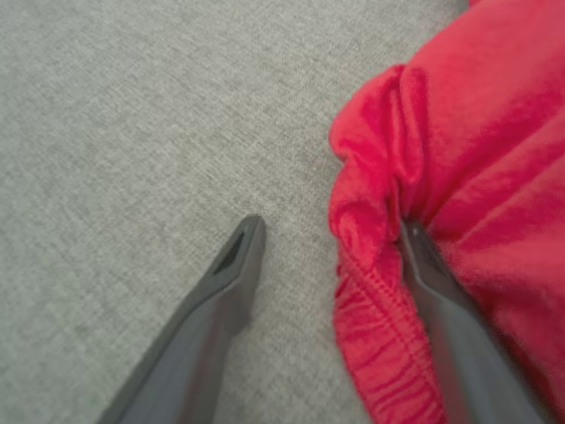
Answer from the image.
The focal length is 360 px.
<question>Between the spot at (479, 387) and the spot at (287, 161), which is at greater depth?</question>
<answer>The spot at (287, 161).</answer>
<question>How far off is the spot at (479, 387) from the spot at (431, 215) (inches)?</question>
<answer>1.6 inches.</answer>
<question>how far the spot at (394, 331) from the spot at (114, 267)
[inches]</question>
<answer>2.9 inches.</answer>
<question>Could you tell me how far apart the spot at (198, 325) and the spot at (3, 312) really are (inches)?</question>
<answer>2.5 inches.</answer>
<question>The spot at (114, 267) is it farther from camera than the spot at (198, 325)?</question>
<answer>Yep.</answer>
<question>Give me the depth of the spot at (3, 312). [inches]</question>
<answer>4.0 inches.</answer>
<question>depth of the spot at (394, 331)
[inches]</question>
<answer>3.0 inches.</answer>
<question>What's the distance to the spot at (431, 215) from the camera position (inches)?</question>
<answer>3.4 inches.</answer>
